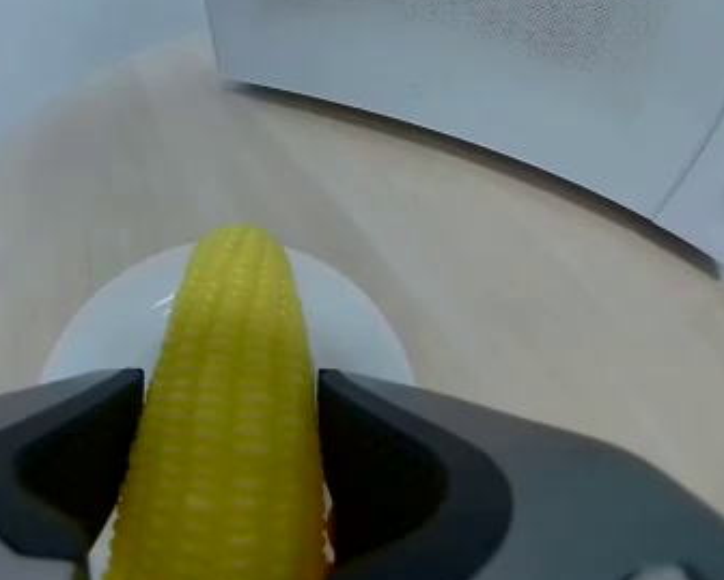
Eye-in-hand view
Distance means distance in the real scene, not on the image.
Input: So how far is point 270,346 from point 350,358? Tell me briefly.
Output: About 2.2 inches, straight-line.
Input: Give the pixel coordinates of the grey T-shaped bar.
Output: I can't see the grey T-shaped bar here.
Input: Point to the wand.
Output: I can't see the wand here.
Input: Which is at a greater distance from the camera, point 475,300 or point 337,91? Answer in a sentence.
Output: Point 337,91 is farther.
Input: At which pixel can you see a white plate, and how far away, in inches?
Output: 356,307, 6.0 inches
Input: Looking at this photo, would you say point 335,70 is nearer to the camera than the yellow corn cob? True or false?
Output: false
